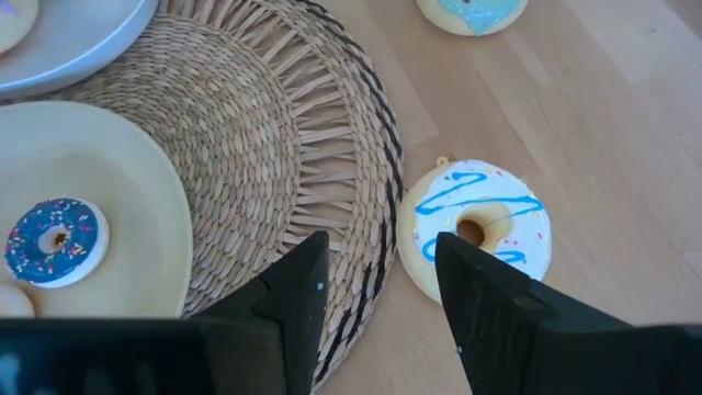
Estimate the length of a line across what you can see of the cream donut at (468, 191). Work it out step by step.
Physical size ~ 8.0 cm
Edge pixels: (398, 238), (544, 208)
Apparent size = sqrt((544 - 398)**2 + (238 - 208)**2) = 149 px
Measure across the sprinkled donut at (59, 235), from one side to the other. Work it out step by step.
Physical size ~ 4.7 cm
Edge pixels: (27, 213), (87, 273)
Apparent size = sqrt((87 - 27)**2 + (273 - 213)**2) = 85 px
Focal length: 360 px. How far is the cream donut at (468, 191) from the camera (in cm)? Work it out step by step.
Depth = focal length * physical size / apparent size = 360 * 8.0 / 149 = 19.3 cm
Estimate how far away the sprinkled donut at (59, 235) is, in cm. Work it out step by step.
Depth = focal length * physical size / apparent size = 360 * 4.7 / 85 = 19.9 cm
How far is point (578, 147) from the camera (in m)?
0.23
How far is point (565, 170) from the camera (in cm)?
22.8
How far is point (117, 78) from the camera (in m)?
0.25
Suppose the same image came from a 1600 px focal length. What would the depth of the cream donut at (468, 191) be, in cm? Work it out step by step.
Depth = focal length * physical size / apparent size = 1600 * 8.0 / 149 = 85.9 cm
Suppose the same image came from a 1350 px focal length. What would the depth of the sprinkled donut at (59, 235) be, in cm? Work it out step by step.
Depth = focal length * physical size / apparent size = 1350 * 4.7 / 85 = 74.6 cm
